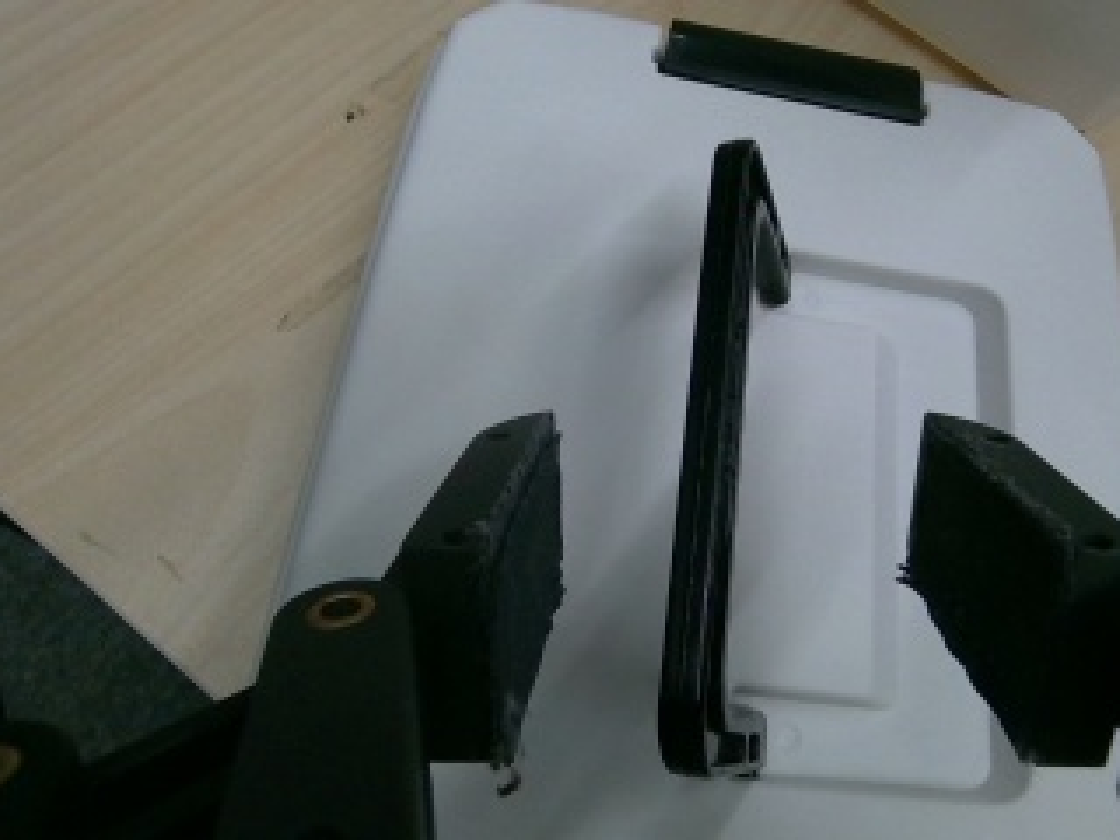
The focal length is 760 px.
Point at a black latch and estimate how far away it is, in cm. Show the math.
Position in the image: (796, 71)
Edges: (661, 45), (922, 98)
Apparent size = √((922 - 661)² + (98 - 45)²) = 266 px
Actual size ≈ 6.9 cm
Depth = focal length × actual size / apparent size = 760 × 6.9 / 266 = 19.7 cm
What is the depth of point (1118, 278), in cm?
18.9
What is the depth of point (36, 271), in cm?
17.3
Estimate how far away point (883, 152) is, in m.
0.191
